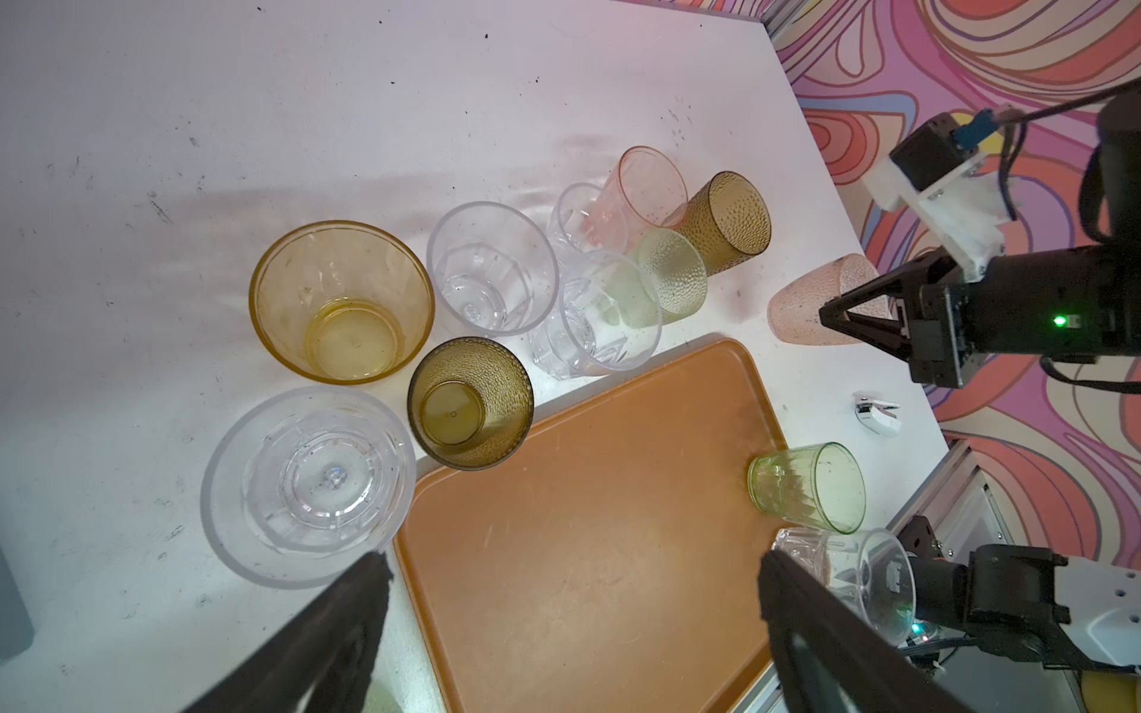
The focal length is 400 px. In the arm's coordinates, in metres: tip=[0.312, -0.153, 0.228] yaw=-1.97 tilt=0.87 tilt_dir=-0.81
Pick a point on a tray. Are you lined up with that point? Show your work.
Tray: at (580, 558)
Where the gripper would land if lowered vertically: (435, 519)
Gap right in the picture ≈ 0.113 m
Gap up in the picture ≈ -0.031 m
Picture right, in the arm's axes = (cos(yaw), sin(yaw)) = (cos(-1.97), sin(-1.97)) = (-0.389, -0.921)
Picture up, in the arm's axes = (-sin(yaw), cos(yaw)) = (0.921, -0.389)
Move = gap right · picture right + gap up · picture up = 0.113 · (-0.389, -0.921) + (-0.031) · (0.921, -0.389) = (-0.073, -0.092) m
Target = tip + move = (0.312, -0.153) + (-0.073, -0.092) = (0.239, -0.245) m
Distance to move = √((-0.073)² + (-0.092)²) = 0.117 m
Lined up (within 0.02 m)? 0.117 ≥ 0.02, so no
